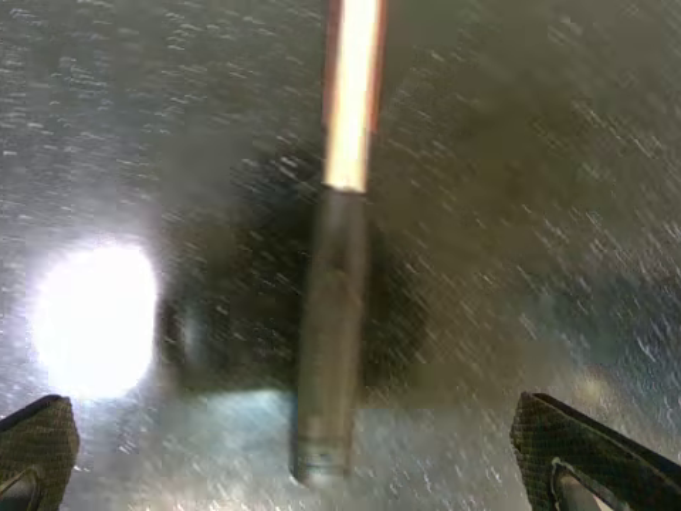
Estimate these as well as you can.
Input: Distance of the bright light glare located at (x=97, y=315) from the lens? [cm] No need to be exact.
Output: 12 cm
Input: From where this photo was taken, how far away is the surface at (x=256, y=134)? [cm] No need to be exact.
Output: 12 cm
Input: Find the depth of the surface at (x=97, y=236). [cm] No need to be exact.
Output: 12 cm
Input: What's the distance from my viewpoint to the surface at (x=92, y=155)? [cm] No need to be exact.
Output: 12 cm
Input: Give me the depth of the surface at (x=37, y=213). [cm] No need to be exact.
Output: 12 cm
Input: What's the camera's distance to the surface at (x=165, y=467)? [cm] No need to be exact.
Output: 13 cm
